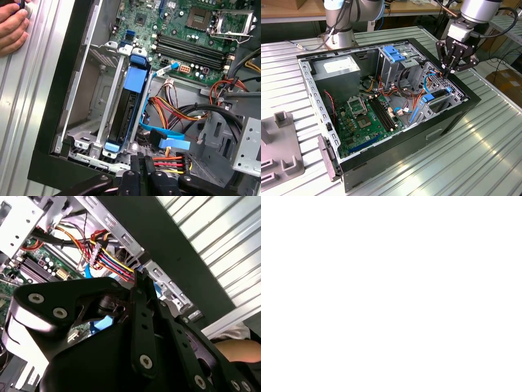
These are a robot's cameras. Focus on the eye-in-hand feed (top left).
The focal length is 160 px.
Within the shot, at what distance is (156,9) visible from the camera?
32.9cm

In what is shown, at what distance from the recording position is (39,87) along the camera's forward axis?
36.5cm

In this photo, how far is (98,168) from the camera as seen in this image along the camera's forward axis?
183 millimetres

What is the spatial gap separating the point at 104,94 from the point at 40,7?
0.804ft

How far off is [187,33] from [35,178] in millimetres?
347

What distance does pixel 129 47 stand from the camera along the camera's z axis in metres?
0.274

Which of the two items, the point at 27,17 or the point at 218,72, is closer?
the point at 218,72

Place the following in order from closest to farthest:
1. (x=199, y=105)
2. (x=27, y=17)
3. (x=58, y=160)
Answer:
(x=58, y=160) → (x=199, y=105) → (x=27, y=17)

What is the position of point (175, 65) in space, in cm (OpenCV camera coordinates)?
(7.9, -6.1, 27.9)

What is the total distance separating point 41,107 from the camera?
36.5 centimetres

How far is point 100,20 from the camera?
0.263m

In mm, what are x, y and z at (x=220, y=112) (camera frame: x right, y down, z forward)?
(142, 19, 253)

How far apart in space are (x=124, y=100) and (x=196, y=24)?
0.244 metres

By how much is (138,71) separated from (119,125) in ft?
0.223

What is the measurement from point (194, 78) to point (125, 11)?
0.199m

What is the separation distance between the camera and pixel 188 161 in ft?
0.551

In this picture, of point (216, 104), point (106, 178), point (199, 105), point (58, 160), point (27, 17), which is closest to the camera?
point (106, 178)

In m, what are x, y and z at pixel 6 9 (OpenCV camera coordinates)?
(-0.245, -0.178, 0.316)

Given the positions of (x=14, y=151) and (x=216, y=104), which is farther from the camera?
(x=14, y=151)

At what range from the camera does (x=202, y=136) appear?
293mm

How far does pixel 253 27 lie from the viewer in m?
0.290

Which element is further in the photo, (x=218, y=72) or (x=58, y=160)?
(x=218, y=72)

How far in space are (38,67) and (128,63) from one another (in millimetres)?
266
